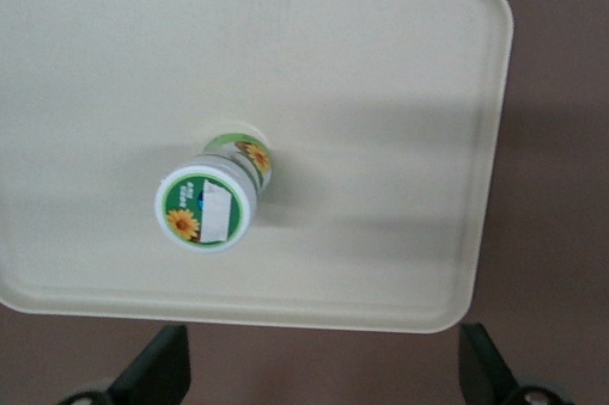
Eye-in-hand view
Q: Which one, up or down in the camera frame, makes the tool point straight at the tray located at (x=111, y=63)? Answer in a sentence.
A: It's up.
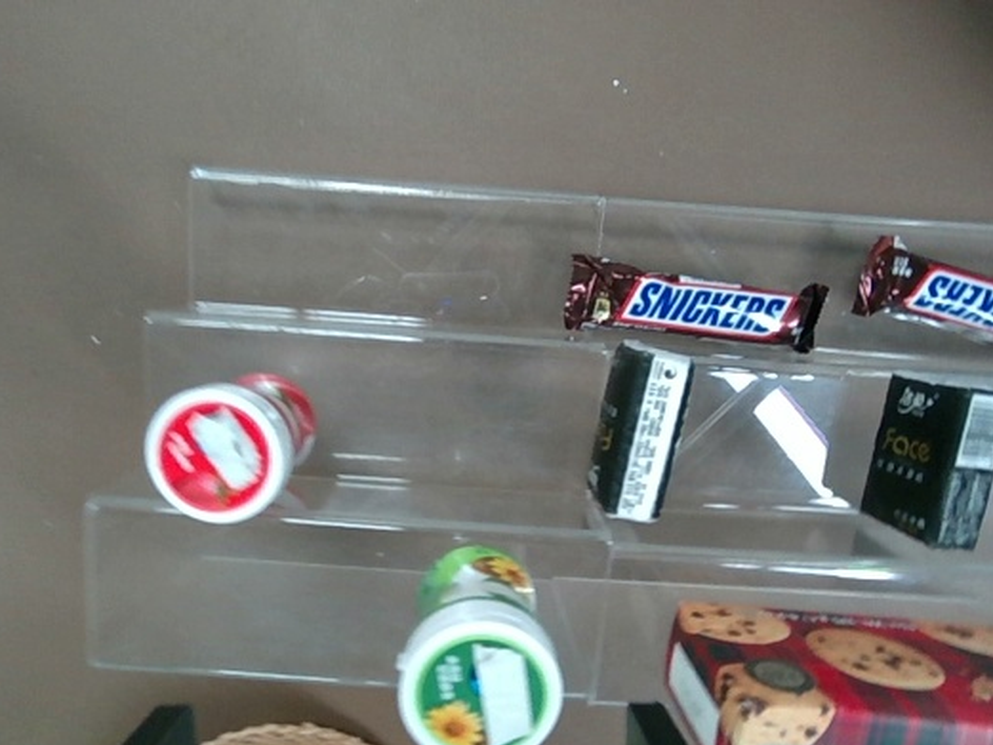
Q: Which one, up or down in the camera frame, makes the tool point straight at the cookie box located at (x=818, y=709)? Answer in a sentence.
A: It's down.
